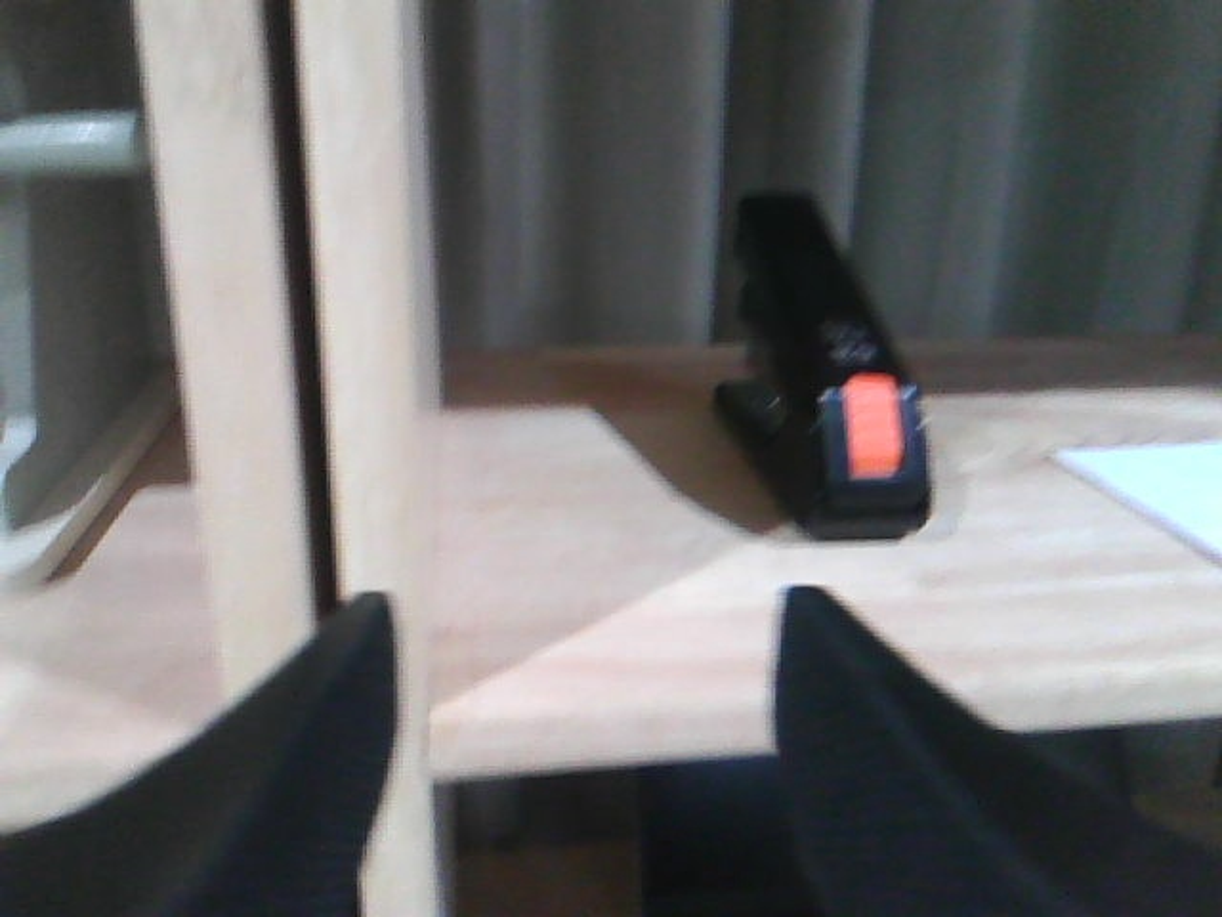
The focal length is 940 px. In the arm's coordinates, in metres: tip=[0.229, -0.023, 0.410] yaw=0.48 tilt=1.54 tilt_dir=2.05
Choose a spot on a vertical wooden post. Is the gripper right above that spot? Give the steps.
Vertical wooden post: at (231, 291)
Going straight down, the gripper lands: below the picture
Error right in the picture: about -0.065 m
Error up in the picture: about 0.071 m
Picture right, in the arm's axes = (cos(yaw), sin(yaw)) = (cos(0.48), sin(0.48)) = (0.887, 0.462)
Picture up, in the arm's axes = (-sin(yaw), cos(yaw)) = (-0.462, 0.887)
Move = error right * picture right + error up * picture up = -0.065 * (0.887, 0.462) + 0.071 * (-0.462, 0.887) = (-0.090, 0.033) m
Target = tip + move = (0.229, -0.023) + (-0.090, 0.033) = (0.139, 0.010) m
Length of the move = sqrt((-0.090)^2 + 0.033^2) = 0.096 m
Lined up (within 0.02 m)? 0.096 >= 0.02, so no
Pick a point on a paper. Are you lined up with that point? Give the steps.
Paper: at (1154, 486)
Going straight down, the gripper lands: below the picture
Error right in the picture: about 0.211 m
Error up in the picture: about 0.205 m
Picture right, in the arm's axes = (cos(yaw), sin(yaw)) = (cos(0.48), sin(0.48)) = (0.887, 0.462)
Picture up, in the arm's axes = (-sin(yaw), cos(yaw)) = (-0.462, 0.887)
Move = error right * picture right + error up * picture up = 0.211 * (0.887, 0.462) + 0.205 * (-0.462, 0.887) = (0.092, 0.279) m
Target = tip + move = (0.229, -0.023) + (0.092, 0.279) = (0.321, 0.256) m
Length of the move = sqrt(0.092^2 + 0.279^2) = 0.294 m
Lined up (within 0.02 m)? 0.294 >= 0.02, so no
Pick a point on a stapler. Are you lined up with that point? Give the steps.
Stapler: at (841, 413)
Going straight down, the gripper lands: below the picture
Error right in the picture: about 0.082 m
Error up in the picture: about 0.171 m
Picture right, in the arm's axes = (cos(yaw), sin(yaw)) = (cos(0.48), sin(0.48)) = (0.887, 0.462)
Picture up, in the arm's axes = (-sin(yaw), cos(yaw)) = (-0.462, 0.887)
Move = error right * picture right + error up * picture up = 0.082 * (0.887, 0.462) + 0.171 * (-0.462, 0.887) = (-0.006, 0.190) m
Target = tip + move = (0.229, -0.023) + (-0.006, 0.190) = (0.223, 0.167) m
Length of the move = sqrt((-0.006)^2 + 0.190^2) = 0.190 m
Lined up (within 0.02 m)? 0.190 >= 0.02, so no
